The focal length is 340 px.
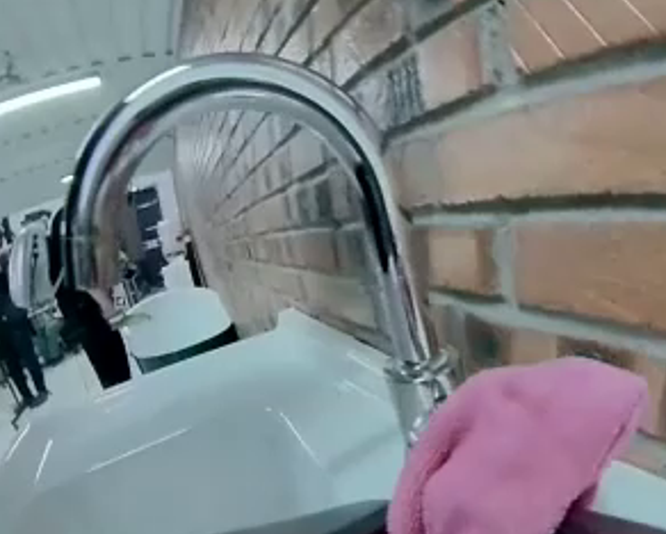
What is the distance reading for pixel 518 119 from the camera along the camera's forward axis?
16.0 cm

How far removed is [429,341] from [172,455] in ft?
1.239

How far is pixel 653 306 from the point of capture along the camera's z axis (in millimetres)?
106

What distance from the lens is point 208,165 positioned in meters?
1.419

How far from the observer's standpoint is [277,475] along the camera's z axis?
1.036 ft

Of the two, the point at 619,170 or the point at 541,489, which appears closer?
the point at 541,489

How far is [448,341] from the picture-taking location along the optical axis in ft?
0.840

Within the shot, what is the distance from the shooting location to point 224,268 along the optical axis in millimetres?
1666

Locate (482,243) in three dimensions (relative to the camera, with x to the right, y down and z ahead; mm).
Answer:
(91, -17, 203)

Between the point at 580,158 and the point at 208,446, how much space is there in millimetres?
455

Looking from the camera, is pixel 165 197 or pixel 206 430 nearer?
pixel 206 430

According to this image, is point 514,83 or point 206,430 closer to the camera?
point 514,83

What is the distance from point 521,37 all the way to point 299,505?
36.6 cm

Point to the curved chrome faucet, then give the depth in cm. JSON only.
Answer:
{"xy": [267, 81], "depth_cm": 13.5}

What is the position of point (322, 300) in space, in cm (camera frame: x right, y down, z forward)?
(-1.5, 4.7, 51.2)

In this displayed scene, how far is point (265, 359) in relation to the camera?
1.842 ft

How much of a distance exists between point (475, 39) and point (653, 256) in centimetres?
15.6

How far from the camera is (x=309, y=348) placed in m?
0.533
